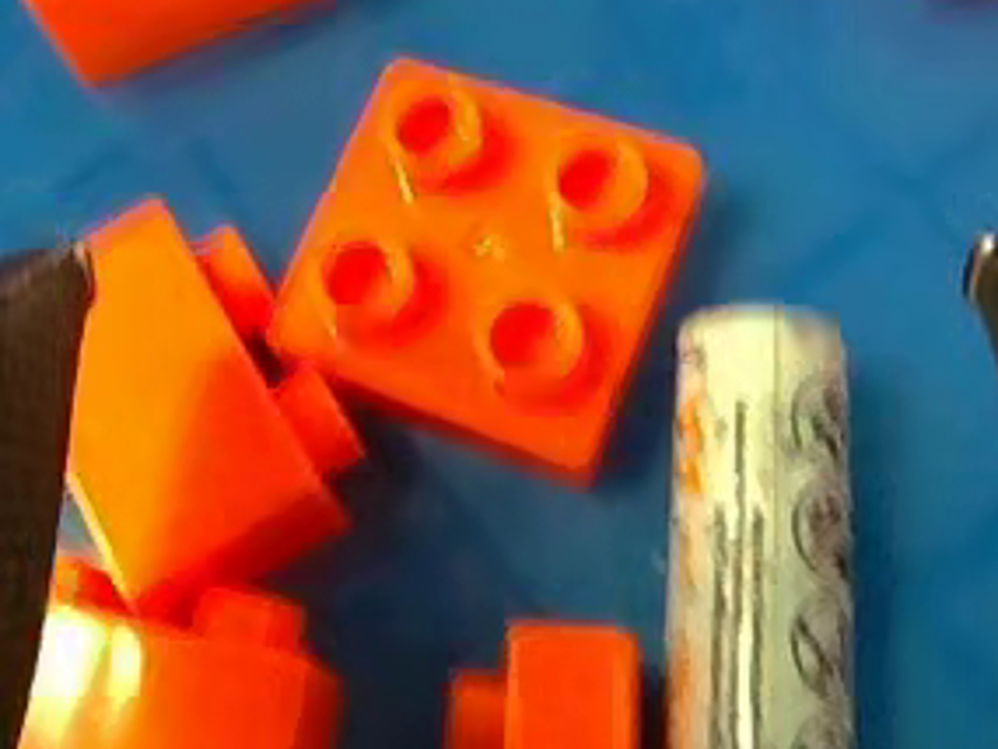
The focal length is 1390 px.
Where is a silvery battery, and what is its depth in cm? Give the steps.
Position in the image: (758, 628)
Endpoints: (670, 633), (852, 633)
Size in the image = 852 - 670 = 182 px
Actual size ≈ 1.4 cm
Depth = focal length × actual size / size in the image = 1390 × 1.4 / 182 = 10.7 cm
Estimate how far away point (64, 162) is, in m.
0.14
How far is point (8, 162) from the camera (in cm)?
14.4
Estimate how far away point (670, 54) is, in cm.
13.8
